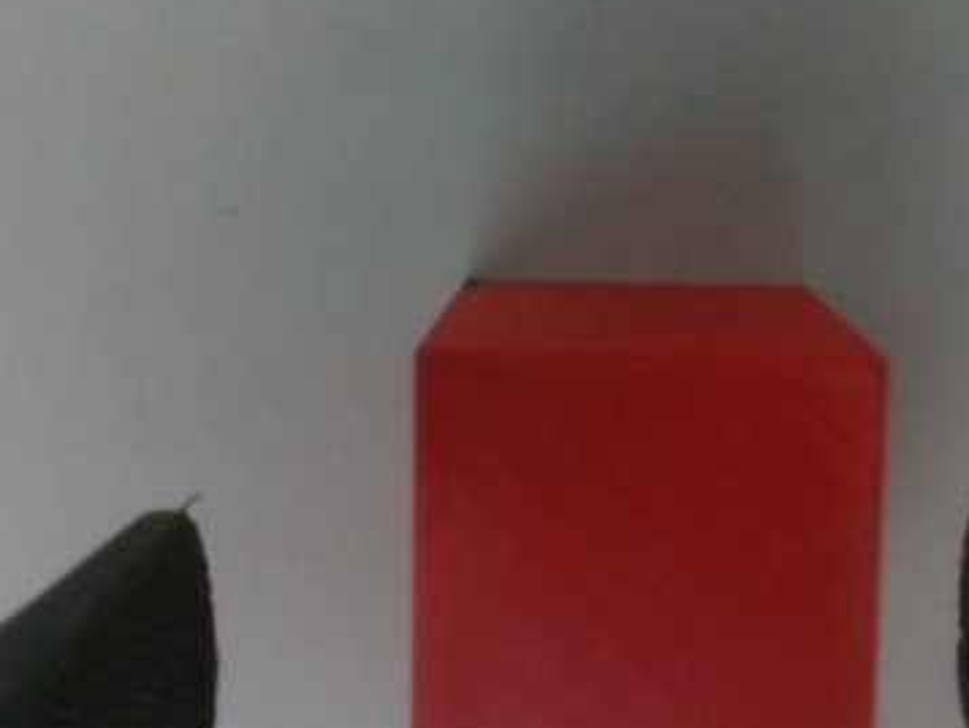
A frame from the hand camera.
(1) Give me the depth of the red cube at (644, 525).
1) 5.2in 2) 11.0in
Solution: 1)
